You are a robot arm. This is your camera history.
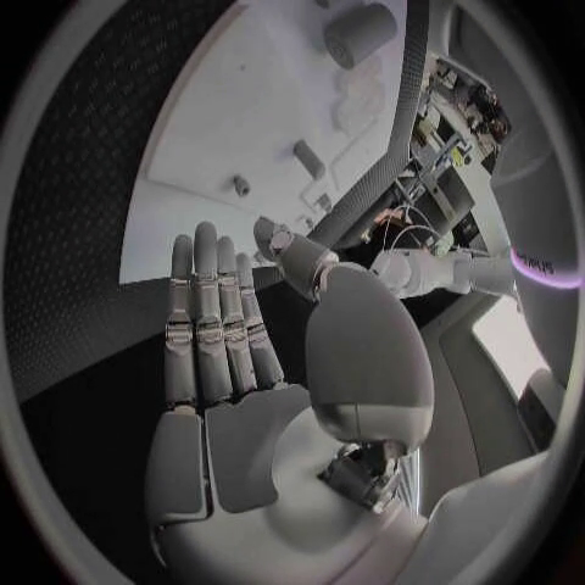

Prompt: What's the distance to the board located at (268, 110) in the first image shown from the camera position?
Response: Roughly 4.1 inches.

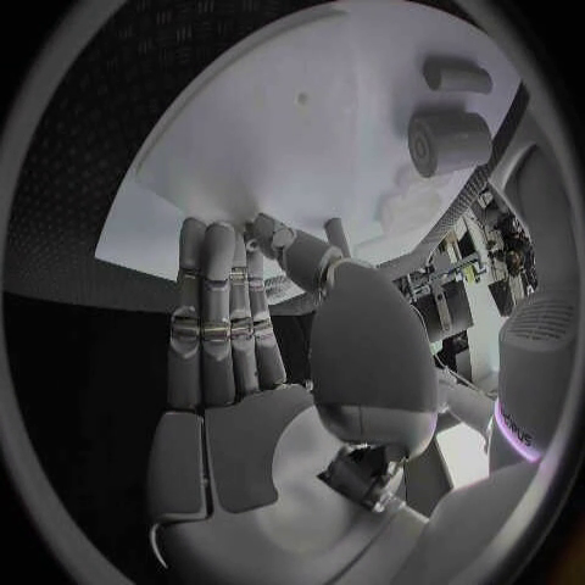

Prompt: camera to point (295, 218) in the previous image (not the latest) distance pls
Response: Roughly 12.2 inches.

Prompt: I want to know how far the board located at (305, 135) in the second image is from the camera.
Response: Roughly 2.9 inches.

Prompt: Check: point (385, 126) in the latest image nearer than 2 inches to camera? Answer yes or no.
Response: No.

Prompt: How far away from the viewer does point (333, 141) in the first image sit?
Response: Roughly 7.5 inches.

